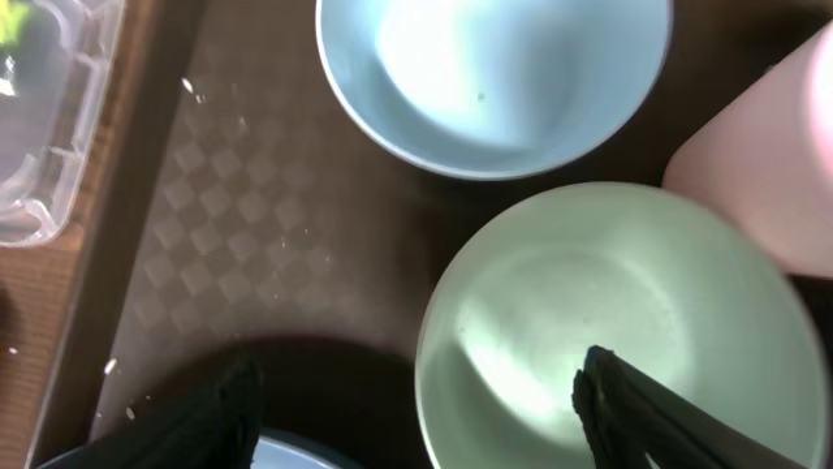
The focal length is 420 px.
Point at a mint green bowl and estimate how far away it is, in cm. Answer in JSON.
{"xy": [612, 300], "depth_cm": 16.9}
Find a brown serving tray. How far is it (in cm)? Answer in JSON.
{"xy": [247, 235], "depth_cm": 18.7}
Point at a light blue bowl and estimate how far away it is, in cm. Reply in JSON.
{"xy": [495, 78], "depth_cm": 18.5}
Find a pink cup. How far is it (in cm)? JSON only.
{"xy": [763, 155], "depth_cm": 11.4}
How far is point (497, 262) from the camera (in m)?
0.162
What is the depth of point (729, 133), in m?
0.134
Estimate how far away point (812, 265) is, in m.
0.118
